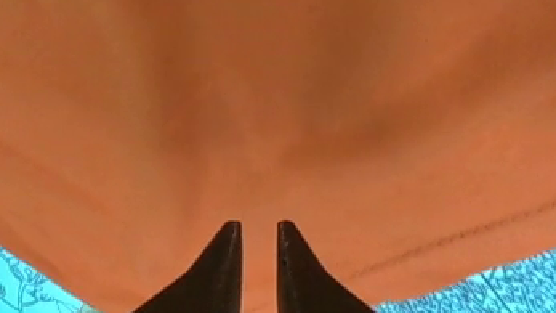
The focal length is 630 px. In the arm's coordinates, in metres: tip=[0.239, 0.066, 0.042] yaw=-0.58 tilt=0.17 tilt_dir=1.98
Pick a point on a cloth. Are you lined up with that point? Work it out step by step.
Cloth: pixel (264, 0)
Where the gripper would land: (276, 142)
Offset right in the image: about -0.003 m
Offset up in the image: about 0.045 m
Image right, in the arm's axes = (cos(yaw), sin(yaw)) = (cos(-0.58), sin(-0.58)) = (0.836, -0.548)
Image up, in the arm's axes = (-sin(yaw), cos(yaw)) = (0.548, 0.836)
Move = offset right * image right + offset up * image up = -0.003 * (0.836, -0.548) + 0.045 * (0.548, 0.836) = (0.022, 0.039) m
Target = tip + move = (0.239, 0.066) + (0.022, 0.039) = (0.261, 0.105) m
Length of the move = sqrt(0.022^2 + 0.039^2) = 0.045 m
Lined up (within 0.02 m)? 0.045 >= 0.02, so no
